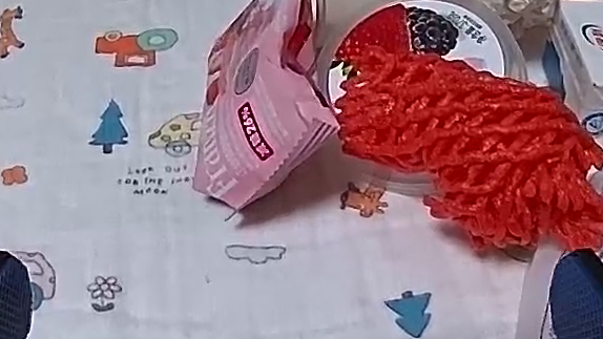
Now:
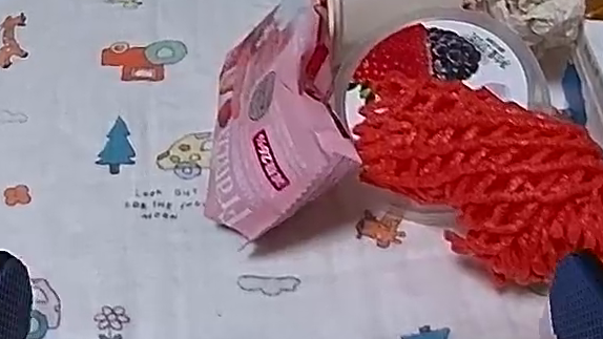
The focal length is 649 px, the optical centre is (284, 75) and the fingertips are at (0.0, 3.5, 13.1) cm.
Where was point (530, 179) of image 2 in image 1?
[502, 139]
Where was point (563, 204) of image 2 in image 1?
[535, 164]
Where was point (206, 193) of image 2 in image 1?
[195, 168]
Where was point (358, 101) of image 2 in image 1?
[340, 77]
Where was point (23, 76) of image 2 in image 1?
[20, 64]
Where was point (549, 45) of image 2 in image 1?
[527, 24]
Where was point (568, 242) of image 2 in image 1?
[542, 202]
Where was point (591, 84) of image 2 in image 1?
[568, 58]
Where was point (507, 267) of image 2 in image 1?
[485, 228]
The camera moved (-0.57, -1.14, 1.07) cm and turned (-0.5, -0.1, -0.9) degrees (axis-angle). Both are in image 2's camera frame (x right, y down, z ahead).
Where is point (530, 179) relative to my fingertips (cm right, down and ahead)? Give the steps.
In image 1: (502, 139)
Lens distortion: too large to triangulate
Depth ≈ 18.1 cm
Right of the camera ≈ 7.3 cm
Down from the camera ≈ 3.1 cm
Offset = (right, down, depth) - fingertips = (7.3, 3.1, 18.1) - (0.0, 3.5, 13.1) = (7.3, -0.4, 5.0) cm
Between the fingers? no
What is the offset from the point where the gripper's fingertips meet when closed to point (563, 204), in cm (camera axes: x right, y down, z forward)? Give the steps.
In image 1: (535, 164)
Lens distortion: too large to triangulate
Depth ≈ 17.9 cm
Right of the camera ≈ 8.4 cm
Down from the camera ≈ 3.9 cm
Offset = (right, down, depth) - fingertips = (8.4, 3.9, 17.9) - (0.0, 3.5, 13.1) = (8.4, 0.4, 4.8) cm
Between the fingers? no
